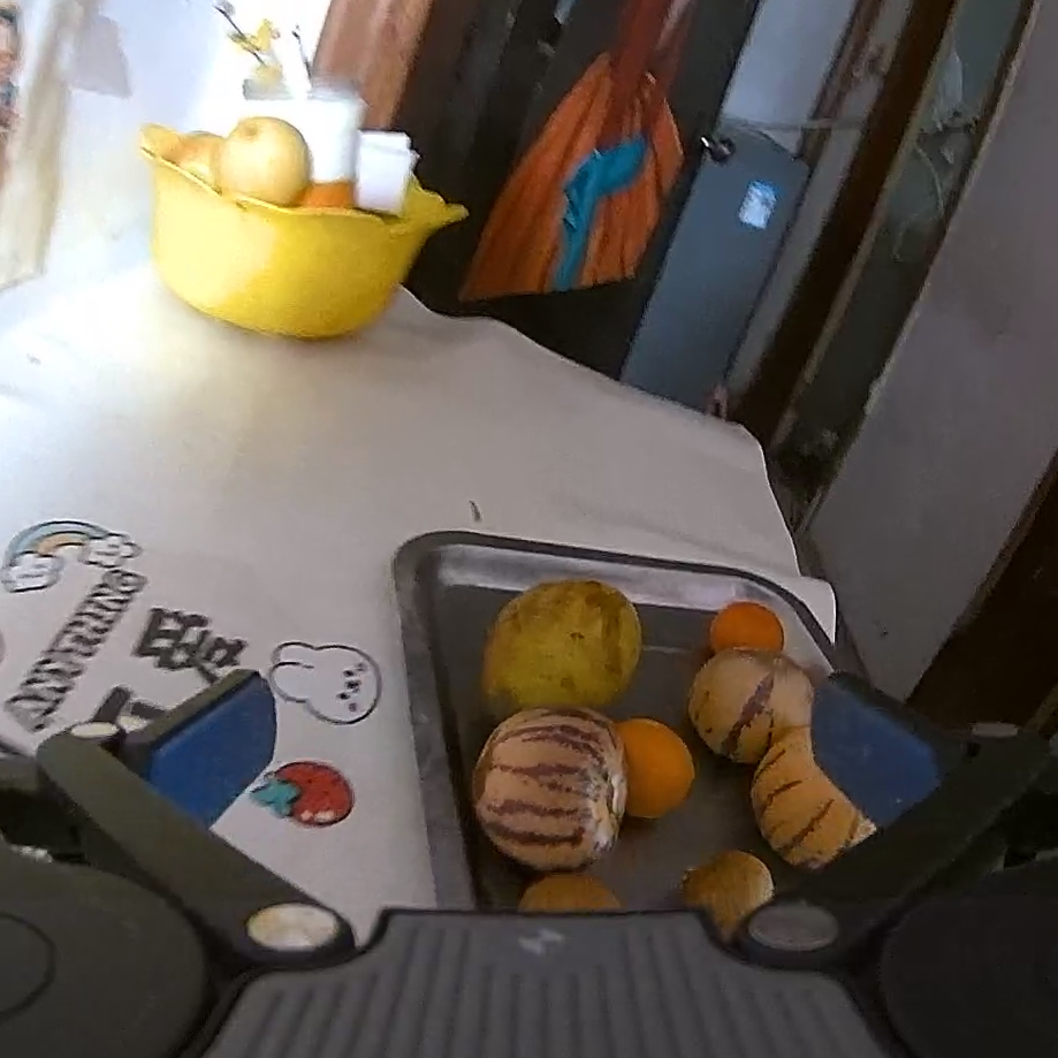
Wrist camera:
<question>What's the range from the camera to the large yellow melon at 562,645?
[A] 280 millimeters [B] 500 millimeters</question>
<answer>A</answer>
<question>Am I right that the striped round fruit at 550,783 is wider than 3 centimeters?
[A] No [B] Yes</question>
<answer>B</answer>
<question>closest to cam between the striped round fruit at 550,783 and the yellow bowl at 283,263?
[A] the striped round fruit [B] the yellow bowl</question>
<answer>A</answer>
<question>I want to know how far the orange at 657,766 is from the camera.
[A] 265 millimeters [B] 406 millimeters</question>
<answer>A</answer>
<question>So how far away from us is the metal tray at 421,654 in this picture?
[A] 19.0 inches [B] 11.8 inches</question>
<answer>B</answer>
